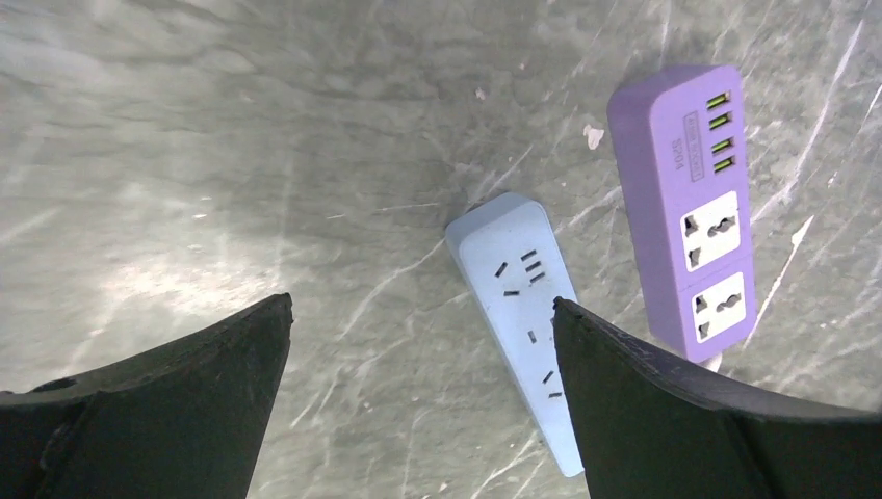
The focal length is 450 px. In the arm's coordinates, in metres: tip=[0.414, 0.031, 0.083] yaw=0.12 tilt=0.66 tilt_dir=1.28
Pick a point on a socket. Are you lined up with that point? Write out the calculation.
Socket: at (500, 236)
Where the gripper would land if lowered straight down: (383, 248)
Offset right in the image ≈ 0.046 m
Offset up in the image ≈ 0.010 m
Image right, in the arm's axes = (cos(yaw), sin(yaw)) = (cos(0.12), sin(0.12)) = (0.993, 0.120)
Image up, in the arm's axes = (-sin(yaw), cos(yaw)) = (-0.120, 0.993)
Move = offset right × image right + offset up × image up = 0.046 × (0.993, 0.120) + 0.010 × (-0.120, 0.993) = (0.044, 0.015) m
Target = tip + move = (0.414, 0.031) + (0.044, 0.015) = (0.458, 0.046) m
Distance to move = √(0.044² + 0.015²) = 0.046 m
Lined up (within 0.02 m)? 0.046 ≥ 0.02, so no
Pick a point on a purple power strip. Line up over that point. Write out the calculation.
Purple power strip: at (675, 114)
Where the gripper would land if lowered straight down: (383, 248)
Offset right in the image ≈ 0.124 m
Offset up in the image ≈ 0.063 m
Image right, in the arm's axes = (cos(yaw), sin(yaw)) = (cos(0.12), sin(0.12)) = (0.993, 0.120)
Image up, in the arm's axes = (-sin(yaw), cos(yaw)) = (-0.120, 0.993)
Move = offset right × image right + offset up × image up = 0.124 × (0.993, 0.120) + 0.063 × (-0.120, 0.993) = (0.116, 0.077) m
Target = tip + move = (0.414, 0.031) + (0.116, 0.077) = (0.530, 0.108) m
Distance to move = √(0.116² + 0.077²) = 0.139 m
Lined up before moving (within 0.02 m)? 0.139 ≥ 0.02, so no
